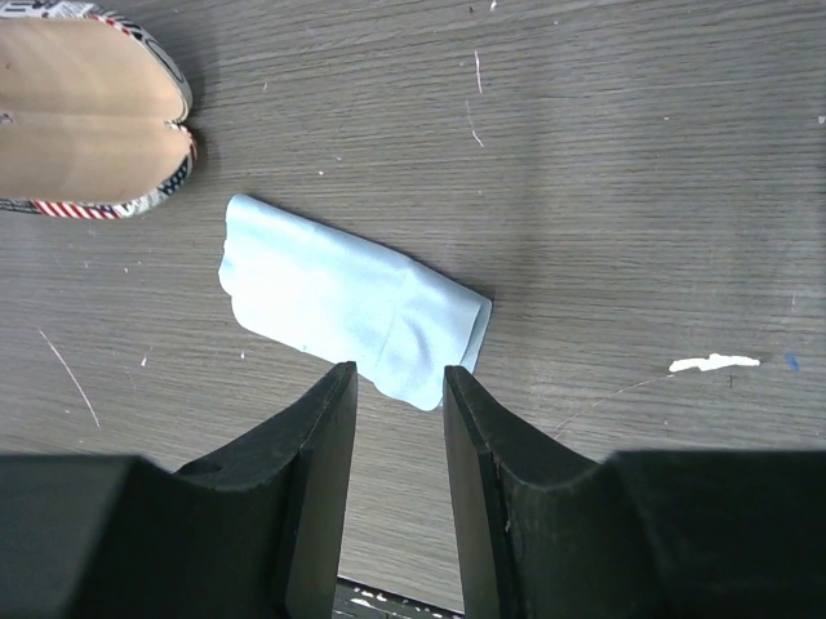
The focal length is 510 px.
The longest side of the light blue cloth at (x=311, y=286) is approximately 14.4 cm.
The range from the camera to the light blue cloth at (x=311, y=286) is 25.7 cm.
